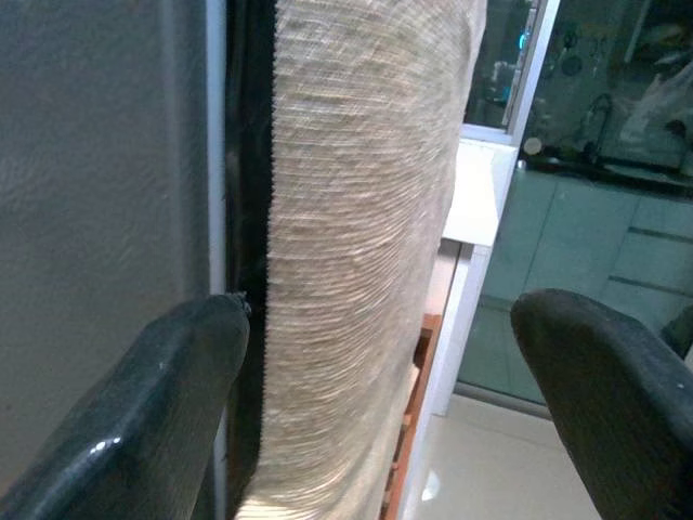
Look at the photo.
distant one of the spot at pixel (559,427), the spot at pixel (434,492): the spot at pixel (434,492)
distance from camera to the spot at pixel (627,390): 6.7 centimeters
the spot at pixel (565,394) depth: 8.3 centimeters
